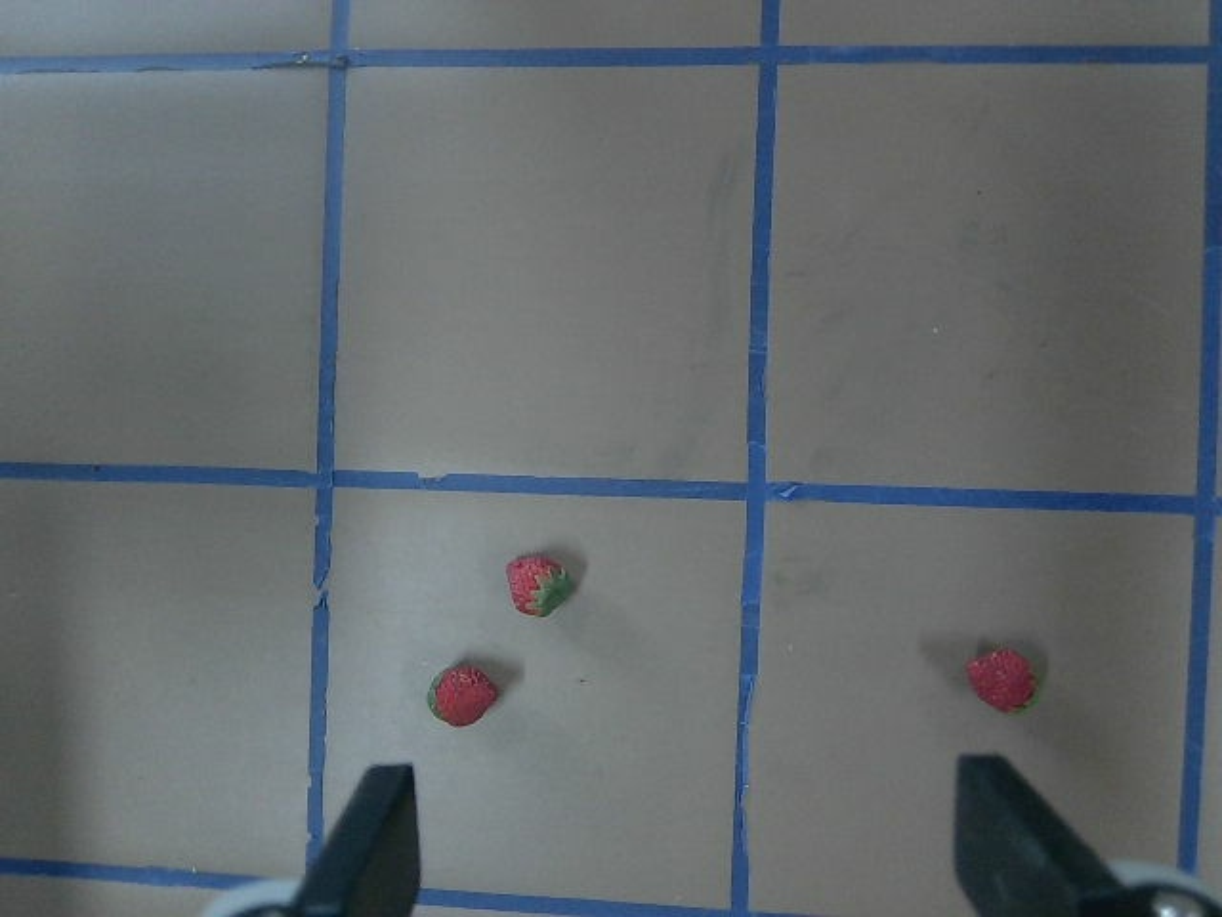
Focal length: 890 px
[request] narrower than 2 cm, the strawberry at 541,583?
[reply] No
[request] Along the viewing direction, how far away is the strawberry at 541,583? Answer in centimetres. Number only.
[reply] 47
